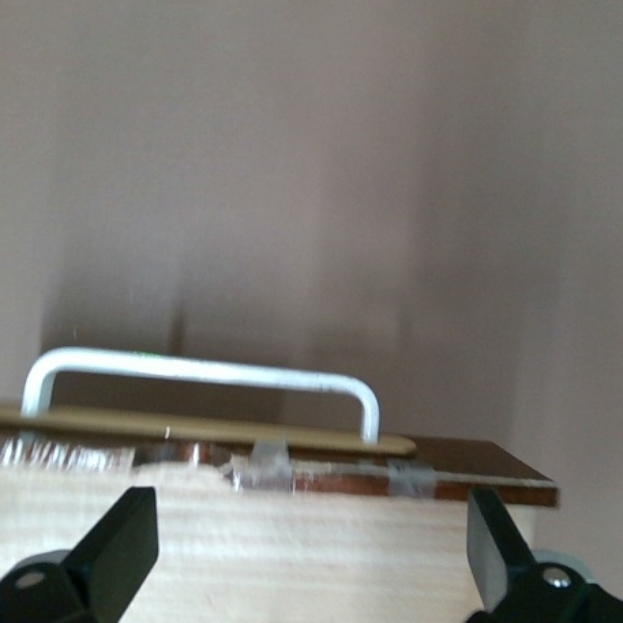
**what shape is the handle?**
it's a long, low bar with rounded corners that bends down at both ends.

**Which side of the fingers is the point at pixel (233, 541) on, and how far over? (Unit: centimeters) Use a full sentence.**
Seen from the wrist camera, the point at pixel (233, 541) is offset from the fingertips by 5 cm to the left.

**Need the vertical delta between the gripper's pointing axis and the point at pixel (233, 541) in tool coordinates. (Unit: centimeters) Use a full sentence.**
In the gripper frame, the vertical correction needed to align with the point at pixel (233, 541) is 8 cm down.

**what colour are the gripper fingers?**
they're black.

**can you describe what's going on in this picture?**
a gripper's two black fingers reach in from the bottom corners, in front of a pale surface with a dark brown top edge. a metal handle stands up from a flat strip there, with bits of clear tape along the edge. behind it all is a plain wall with soft shadows.

